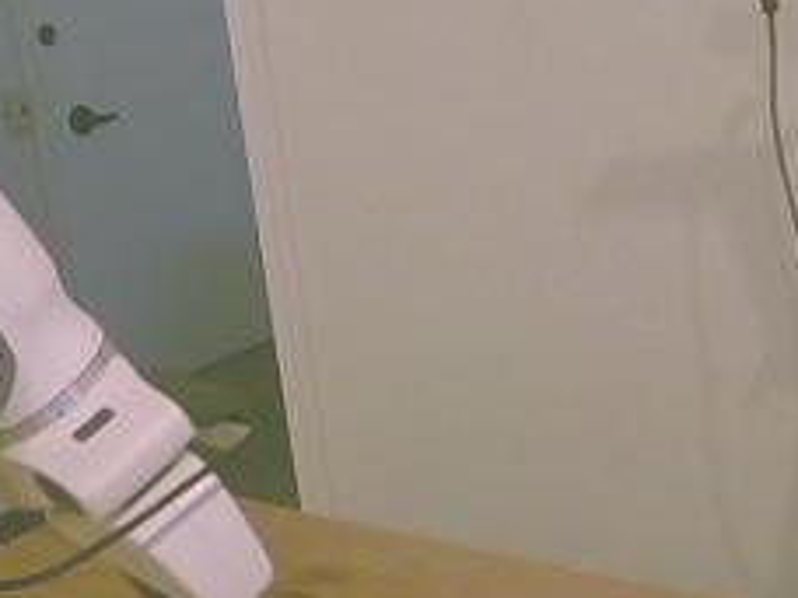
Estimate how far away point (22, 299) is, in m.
0.62
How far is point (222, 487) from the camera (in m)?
0.63
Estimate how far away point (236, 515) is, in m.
0.64
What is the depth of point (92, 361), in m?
0.66
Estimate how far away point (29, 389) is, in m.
0.63
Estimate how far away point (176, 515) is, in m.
0.62
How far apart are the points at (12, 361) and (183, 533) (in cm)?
10.9
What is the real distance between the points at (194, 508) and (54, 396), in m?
0.08
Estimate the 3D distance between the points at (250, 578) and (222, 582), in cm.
1.5
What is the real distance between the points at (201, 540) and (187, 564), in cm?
1.3
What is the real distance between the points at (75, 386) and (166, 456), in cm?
5.8
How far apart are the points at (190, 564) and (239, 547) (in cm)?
2.5
